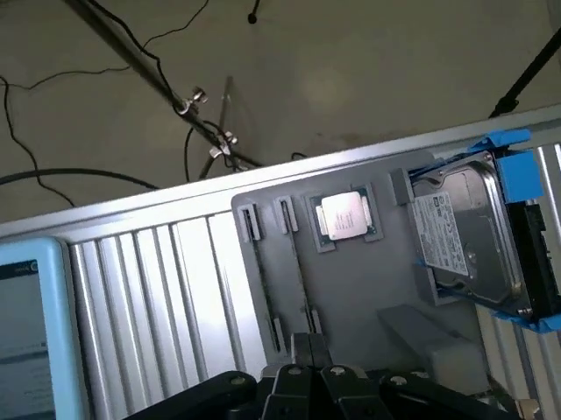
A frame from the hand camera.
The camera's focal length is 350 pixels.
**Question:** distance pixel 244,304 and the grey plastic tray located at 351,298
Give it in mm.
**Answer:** ~107 millimeters

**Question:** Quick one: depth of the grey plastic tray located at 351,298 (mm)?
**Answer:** About 339 millimeters from the camera.

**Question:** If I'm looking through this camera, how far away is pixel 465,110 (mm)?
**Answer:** It's about 1207 millimeters away.

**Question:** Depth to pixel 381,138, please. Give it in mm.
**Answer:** I'd say 1210 millimeters.

